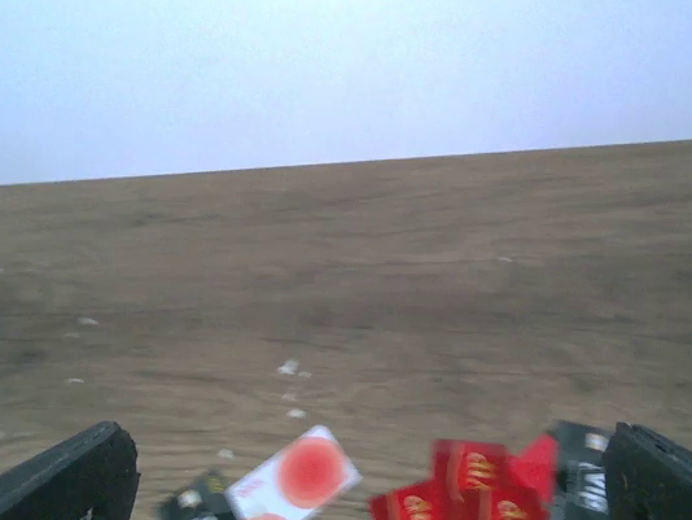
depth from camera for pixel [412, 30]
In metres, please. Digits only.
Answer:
0.496
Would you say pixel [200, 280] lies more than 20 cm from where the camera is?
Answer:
Yes.
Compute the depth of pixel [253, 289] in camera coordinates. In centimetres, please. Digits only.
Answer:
51.6
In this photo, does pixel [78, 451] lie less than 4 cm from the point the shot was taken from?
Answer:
No.
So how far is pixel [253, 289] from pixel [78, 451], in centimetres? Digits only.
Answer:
43.9
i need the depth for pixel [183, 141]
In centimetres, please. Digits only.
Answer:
63.9
